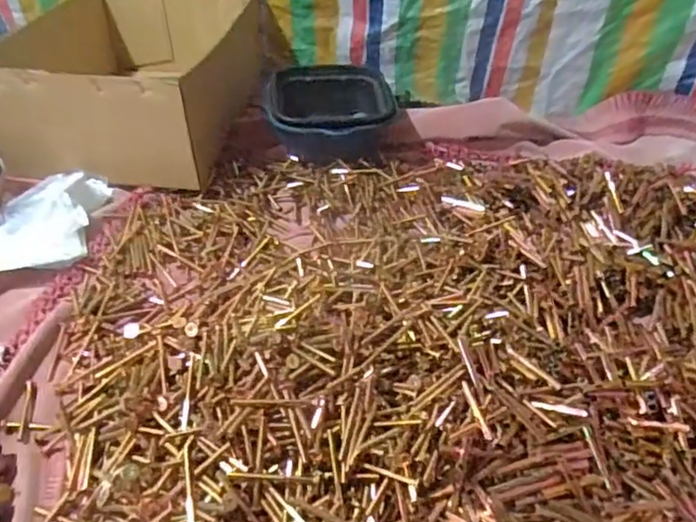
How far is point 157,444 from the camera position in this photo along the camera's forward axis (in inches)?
18.78

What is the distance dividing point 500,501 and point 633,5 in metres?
0.792

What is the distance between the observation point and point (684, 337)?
25.13 inches

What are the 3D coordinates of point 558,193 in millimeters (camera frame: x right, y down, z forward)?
(284, -92, 796)

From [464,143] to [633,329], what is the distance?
396 millimetres

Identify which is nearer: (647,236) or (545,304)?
(545,304)

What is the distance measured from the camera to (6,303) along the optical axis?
0.660m

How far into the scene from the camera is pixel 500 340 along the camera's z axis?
0.580 meters

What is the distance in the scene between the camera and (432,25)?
944 mm

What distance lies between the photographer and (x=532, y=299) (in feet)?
2.093

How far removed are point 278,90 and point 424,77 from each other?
26.6 cm

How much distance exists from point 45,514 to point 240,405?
0.559ft

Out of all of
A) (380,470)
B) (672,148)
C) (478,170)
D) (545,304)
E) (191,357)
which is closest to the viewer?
(380,470)

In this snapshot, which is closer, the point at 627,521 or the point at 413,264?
the point at 627,521

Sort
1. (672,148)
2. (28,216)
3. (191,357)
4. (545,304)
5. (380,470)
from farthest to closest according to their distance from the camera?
(672,148)
(28,216)
(545,304)
(191,357)
(380,470)

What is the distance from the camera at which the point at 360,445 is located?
1.555ft

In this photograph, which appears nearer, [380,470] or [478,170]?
[380,470]

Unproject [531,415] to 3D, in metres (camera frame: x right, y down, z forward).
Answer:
(0.159, 0.134, 0.511)

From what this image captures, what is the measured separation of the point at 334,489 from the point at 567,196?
522 mm

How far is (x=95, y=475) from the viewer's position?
47.4 centimetres

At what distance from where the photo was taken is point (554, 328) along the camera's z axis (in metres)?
0.623

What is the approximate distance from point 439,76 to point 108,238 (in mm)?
608

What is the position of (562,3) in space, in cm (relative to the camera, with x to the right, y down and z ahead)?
(33.2, -39.9, 91.1)
